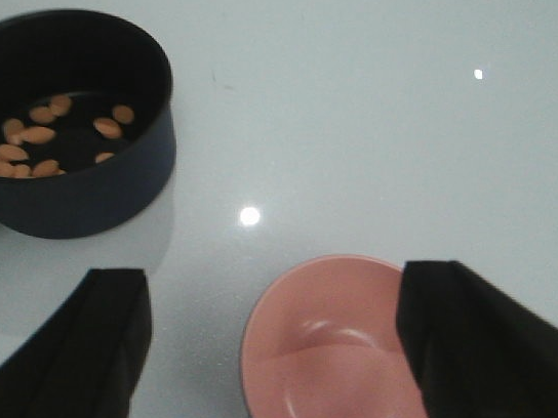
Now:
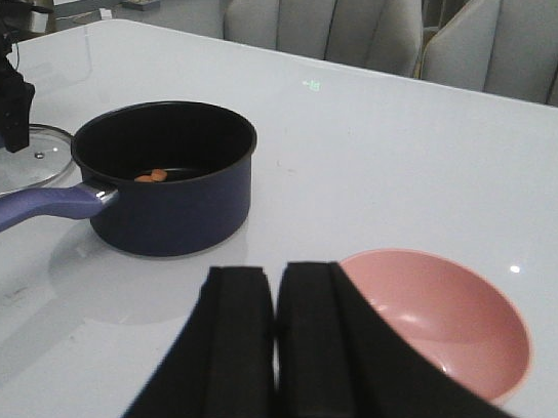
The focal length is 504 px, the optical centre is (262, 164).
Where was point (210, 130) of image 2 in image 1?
[119, 49]
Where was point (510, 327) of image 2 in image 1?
hidden
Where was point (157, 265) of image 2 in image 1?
[63, 248]
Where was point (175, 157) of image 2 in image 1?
[81, 79]
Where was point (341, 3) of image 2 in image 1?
out of view
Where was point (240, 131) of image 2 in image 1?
[154, 62]
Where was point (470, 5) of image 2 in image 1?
out of view
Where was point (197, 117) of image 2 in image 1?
[98, 33]
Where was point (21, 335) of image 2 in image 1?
out of view
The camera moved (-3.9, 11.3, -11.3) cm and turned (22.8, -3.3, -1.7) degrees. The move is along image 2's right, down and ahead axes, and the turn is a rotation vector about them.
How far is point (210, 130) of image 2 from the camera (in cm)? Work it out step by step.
Same point in image 1: (119, 49)
Lens distortion: small
Corrected for the turn = (119, 49) rotated by (-22.8, 3.3, 1.7) degrees = (152, 249)
Disparity in y = 249 - 130 = 119 px
Pixels from centre = 249 - 164 = 85 px
Depth = (focal length × move down - pixels from centre × move ahead) / disparity = (504 × 11.3 - 85 × (-11.3)) / 119 = (5695.2 - (-960.5)) / 119 = 6655.7 / 119 = 55.9 cm
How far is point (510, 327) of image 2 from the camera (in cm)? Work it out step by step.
Same point in image 1: hidden, so can't triangulate
Estimated depth ≈ 33.2 cm
